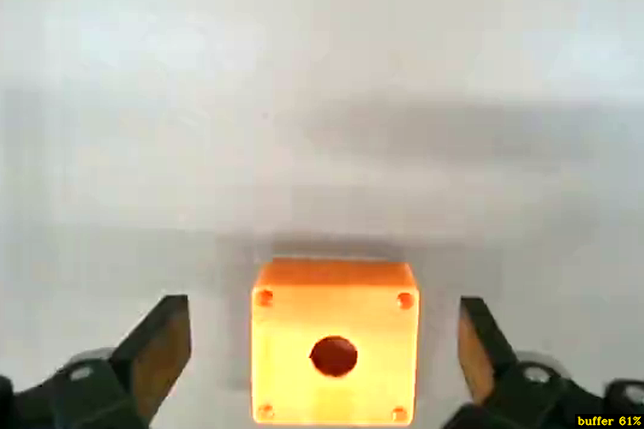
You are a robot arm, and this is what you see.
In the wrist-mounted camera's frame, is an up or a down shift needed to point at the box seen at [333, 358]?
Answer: Down.
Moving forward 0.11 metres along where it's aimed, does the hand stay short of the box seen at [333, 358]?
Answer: no
